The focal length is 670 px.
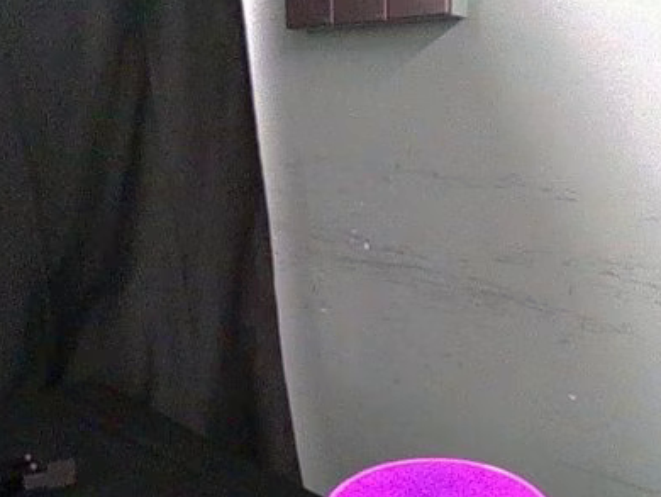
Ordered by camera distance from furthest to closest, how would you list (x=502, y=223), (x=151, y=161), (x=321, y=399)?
(x=321, y=399) > (x=151, y=161) > (x=502, y=223)

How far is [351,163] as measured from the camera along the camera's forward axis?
939 millimetres

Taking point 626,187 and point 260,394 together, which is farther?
point 260,394

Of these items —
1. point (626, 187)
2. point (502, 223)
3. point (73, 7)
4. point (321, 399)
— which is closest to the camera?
point (626, 187)

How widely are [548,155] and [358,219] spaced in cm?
30.1

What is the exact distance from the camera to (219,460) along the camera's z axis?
2.376 feet

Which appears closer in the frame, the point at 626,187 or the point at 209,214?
the point at 626,187

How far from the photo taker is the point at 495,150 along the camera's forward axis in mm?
783

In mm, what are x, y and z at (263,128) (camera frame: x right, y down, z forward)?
(-100, -184, 1049)

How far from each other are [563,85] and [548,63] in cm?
3.0

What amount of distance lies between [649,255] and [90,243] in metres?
0.717

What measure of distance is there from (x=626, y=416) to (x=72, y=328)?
2.410ft

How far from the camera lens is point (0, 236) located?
874 mm

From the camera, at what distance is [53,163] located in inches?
35.47

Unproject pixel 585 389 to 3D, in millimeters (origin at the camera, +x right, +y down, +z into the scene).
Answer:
(300, 165, 753)

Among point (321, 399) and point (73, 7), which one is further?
point (321, 399)

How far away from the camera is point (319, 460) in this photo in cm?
111.2

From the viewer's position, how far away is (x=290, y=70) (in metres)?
0.988

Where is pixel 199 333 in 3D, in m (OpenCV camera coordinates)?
(-0.198, 0.131, 1.036)

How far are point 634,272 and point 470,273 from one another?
0.208 m

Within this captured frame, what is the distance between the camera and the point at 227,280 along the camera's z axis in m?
1.012

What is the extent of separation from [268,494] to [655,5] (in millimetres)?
613

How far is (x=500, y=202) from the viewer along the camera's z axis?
2.593 ft
